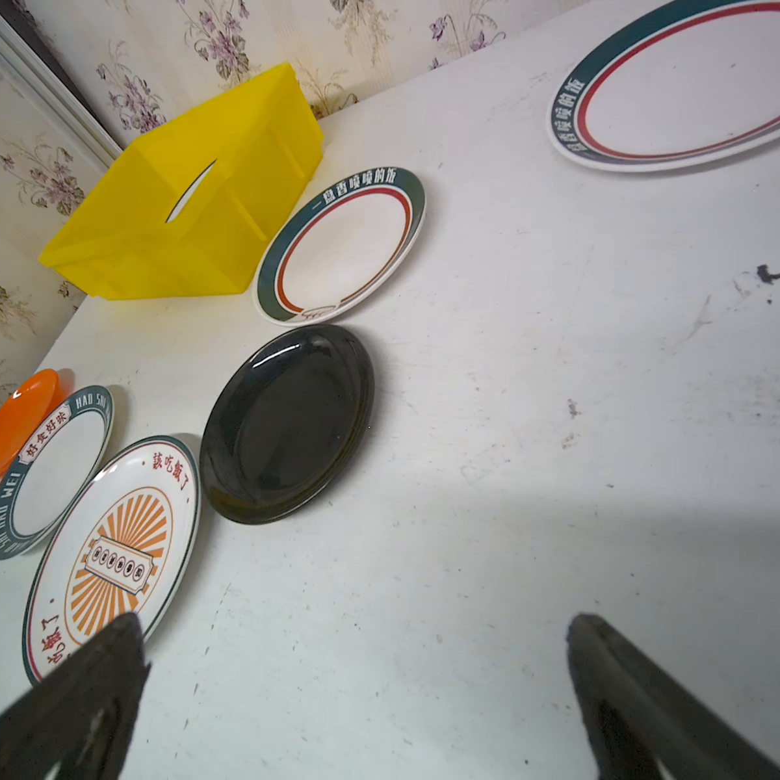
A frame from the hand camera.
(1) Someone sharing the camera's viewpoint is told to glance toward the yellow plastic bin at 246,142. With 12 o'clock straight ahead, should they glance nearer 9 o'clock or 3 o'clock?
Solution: 9 o'clock
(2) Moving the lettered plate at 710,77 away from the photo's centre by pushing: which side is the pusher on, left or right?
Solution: left
